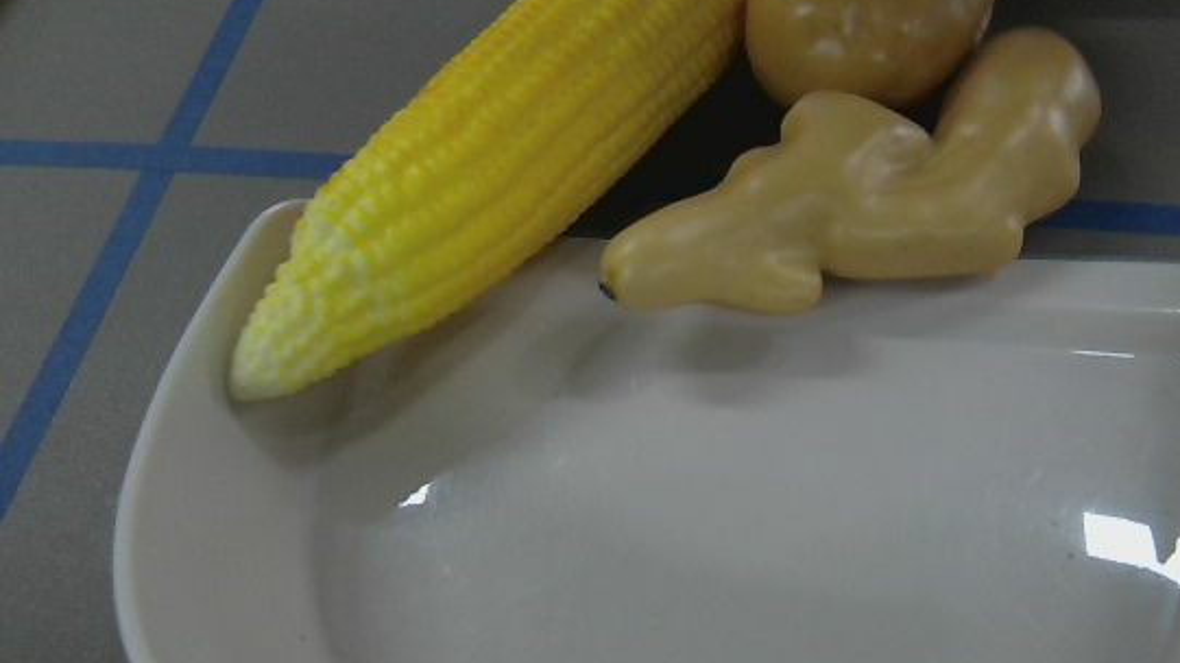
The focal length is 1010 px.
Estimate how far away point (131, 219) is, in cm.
28.6
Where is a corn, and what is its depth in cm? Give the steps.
Position in the image: (563, 90)
Opposite edges: (429, 80), (567, 226)
Span in pixels = sqrt((567 - 429)^2 + (226 - 80)^2) = 201 px
Real span ≈ 4.5 cm
Depth = focal length * real span / span in pixels = 1010 * 4.5 / 201 = 22.6 cm
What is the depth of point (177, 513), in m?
0.197
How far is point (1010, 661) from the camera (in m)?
0.205
